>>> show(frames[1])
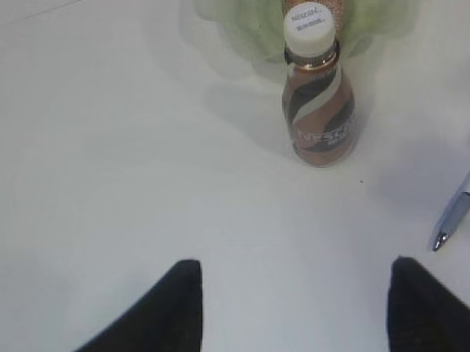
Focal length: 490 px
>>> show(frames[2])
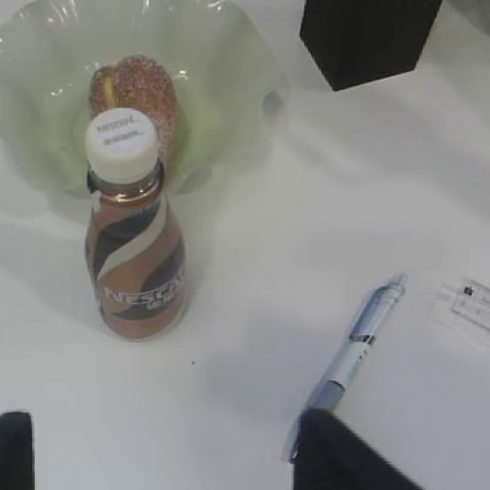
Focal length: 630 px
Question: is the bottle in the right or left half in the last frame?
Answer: left

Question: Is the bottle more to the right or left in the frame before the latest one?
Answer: right

